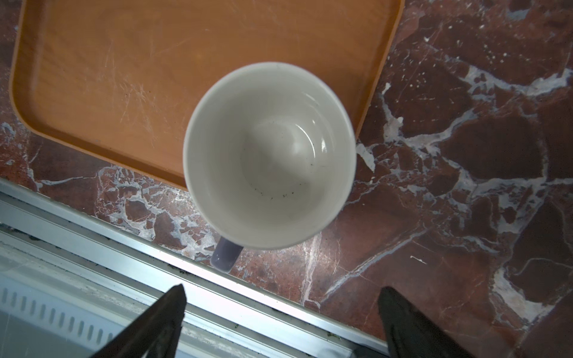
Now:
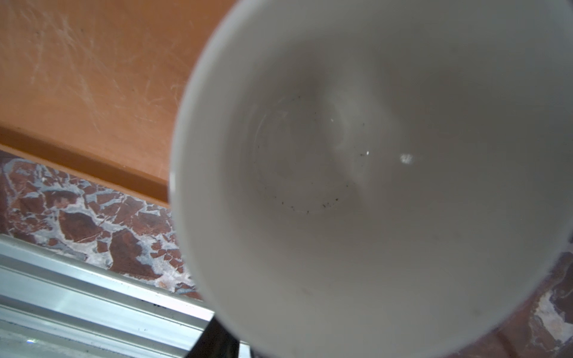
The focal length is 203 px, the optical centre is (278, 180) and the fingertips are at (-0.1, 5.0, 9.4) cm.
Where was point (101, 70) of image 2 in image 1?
[158, 112]
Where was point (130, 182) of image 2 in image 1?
[171, 178]
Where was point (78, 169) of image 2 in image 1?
[142, 170]
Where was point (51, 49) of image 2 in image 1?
[133, 103]
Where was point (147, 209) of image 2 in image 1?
[179, 197]
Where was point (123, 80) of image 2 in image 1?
[169, 117]
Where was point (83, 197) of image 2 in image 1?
[141, 190]
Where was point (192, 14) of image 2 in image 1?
[210, 78]
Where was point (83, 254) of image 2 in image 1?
[137, 230]
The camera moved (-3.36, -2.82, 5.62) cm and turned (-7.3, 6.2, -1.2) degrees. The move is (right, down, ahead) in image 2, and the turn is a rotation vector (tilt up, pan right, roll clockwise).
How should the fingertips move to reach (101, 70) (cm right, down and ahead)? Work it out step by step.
Same point in image 1: (158, 112)
Lens distortion: small
With the camera's turn undone = (158, 112) rotated by (7.3, -6.2, 1.2) degrees = (120, 72)
Parallax in x = 120 - 101 = 19 px
Pixels from centre = 120 - 278 = -158 px
Depth = (focal length * move right - pixels from centre * move ahead) / parallax = (203 * (-3.36) - (-158) * 5.62) / 19 = (-682.08 - (-887.96)) / 19 = 205.88 / 19 = 10.8 cm
Right of the camera: about -9.5 cm
Down from the camera: about -5.5 cm
From the fingertips = (right, down, depth) - fingertips = (-9.5, -5.5, 10.8) - (-0.1, 5.0, 9.4) = (-9.4, -10.5, 1.4) cm
Would closing now pinch that exact spot? no
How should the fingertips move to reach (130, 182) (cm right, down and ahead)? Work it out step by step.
Same point in image 1: (171, 178)
Lens distortion: small
With the camera's turn undone = (171, 178) rotated by (7.3, -6.2, 1.2) degrees = (140, 148)
Parallax in y = 148 - 182 = -34 px
Pixels from centre = 148 - 180 = -32 px
Depth = (focal length * move down - pixels from centre * move ahead) / parallax = (203 * (-2.82) - (-32) * 5.62) / (-34) = (-572.46 - (-179.84)) / (-34) = -392.62 / (-34) = 11.5 cm
Right of the camera = (x - centre x) * depth / focal length = (130 - 278) * 11.5 / 203 = -8.4 cm
Down from the camera = (y - centre y) * depth / focal length = (182 - 180) * 11.5 / 203 = 0.1 cm
From the fingertips = (right, down, depth) - fingertips = (-8.4, 0.1, 11.5) - (-0.1, 5.0, 9.4) = (-8.3, -4.9, 2.1) cm
Would closing now pinch that exact spot? no
